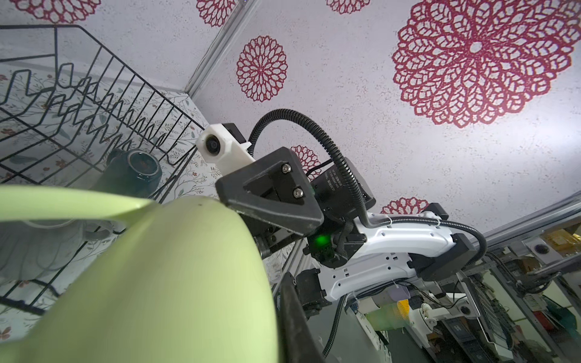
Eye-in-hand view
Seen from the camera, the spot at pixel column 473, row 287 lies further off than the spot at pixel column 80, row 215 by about 524 mm.
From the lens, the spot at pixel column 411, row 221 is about 348 mm away.
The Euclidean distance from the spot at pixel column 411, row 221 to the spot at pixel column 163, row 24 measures 785 mm.
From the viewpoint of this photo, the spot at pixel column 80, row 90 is 484 mm away.
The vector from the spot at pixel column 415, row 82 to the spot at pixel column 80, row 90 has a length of 890 mm.
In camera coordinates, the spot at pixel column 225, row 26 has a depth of 738 mm.
